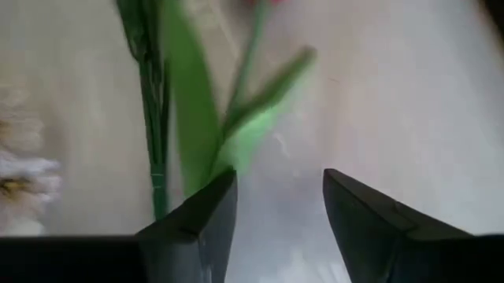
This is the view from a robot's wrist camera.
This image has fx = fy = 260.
How far does the TCP still need to travel forward to reach the level of the leaf at pixel (252, 118) in inches? Answer in JSON. -> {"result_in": 0.8}
Please give the horizontal and the vertical move that line up the jaws with the leaf at pixel (252, 118). (Unit: inches) Answer in JSON. Count right and down as positive. -> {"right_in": -0.4, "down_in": -0.9}
